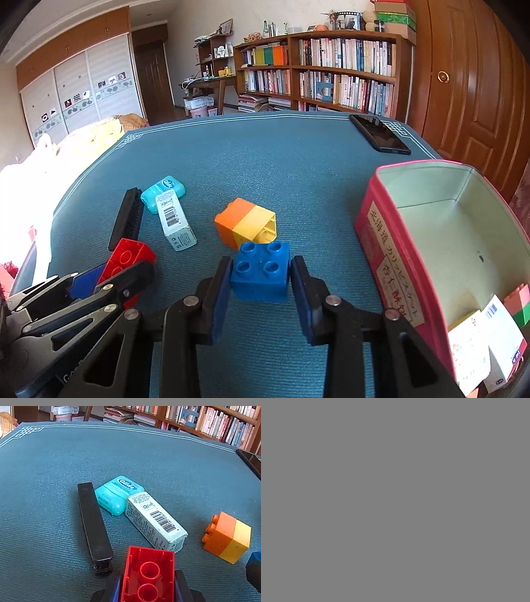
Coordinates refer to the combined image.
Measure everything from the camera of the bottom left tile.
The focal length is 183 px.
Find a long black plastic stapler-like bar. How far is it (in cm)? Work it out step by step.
Pixel: (94, 526)
Edge pixels: (84, 532), (104, 526)
Apparent size = sqrt((104 - 84)^2 + (532 - 526)^2) = 21 px
Physical size: about 1.7 cm
Distance from the camera = focal length * physical size / apparent size = 183 * 1.7 / 21 = 14.8 cm
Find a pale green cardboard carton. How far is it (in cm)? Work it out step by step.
Pixel: (155, 522)
Edge pixels: (128, 497), (181, 549)
Apparent size = sqrt((181 - 128)^2 + (549 - 497)^2) = 74 px
Physical size: about 7.0 cm
Distance from the camera = focal length * physical size / apparent size = 183 * 7.0 / 74 = 17.3 cm
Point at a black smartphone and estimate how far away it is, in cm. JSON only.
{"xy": [260, 469], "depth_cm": 36.8}
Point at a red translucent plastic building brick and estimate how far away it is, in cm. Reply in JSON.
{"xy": [146, 598], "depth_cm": 10.6}
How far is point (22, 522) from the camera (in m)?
0.16
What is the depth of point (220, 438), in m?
1.11
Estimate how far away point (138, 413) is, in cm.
145.8
